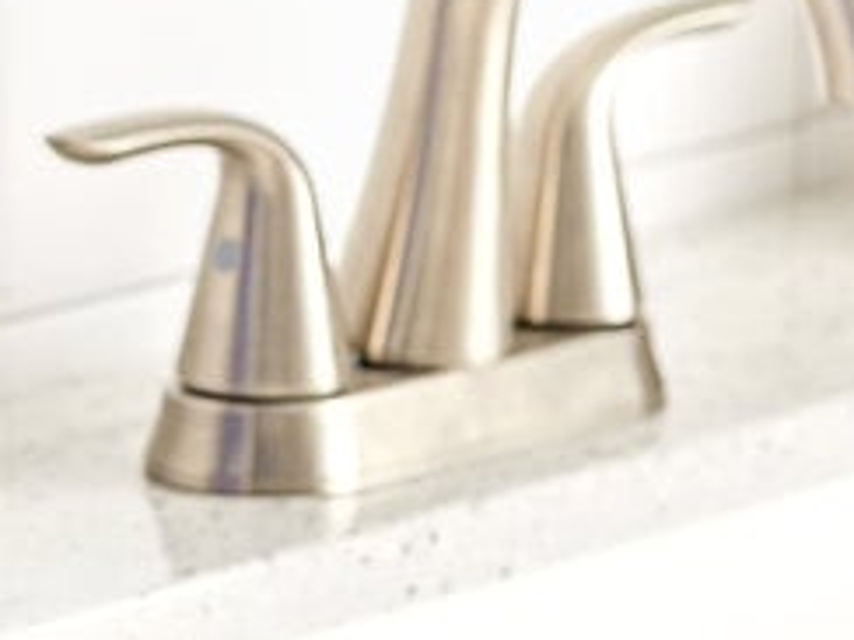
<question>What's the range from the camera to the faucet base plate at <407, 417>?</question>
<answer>From the viewpoint of this photo, the faucet base plate at <407, 417> is 2.040 m away.</answer>
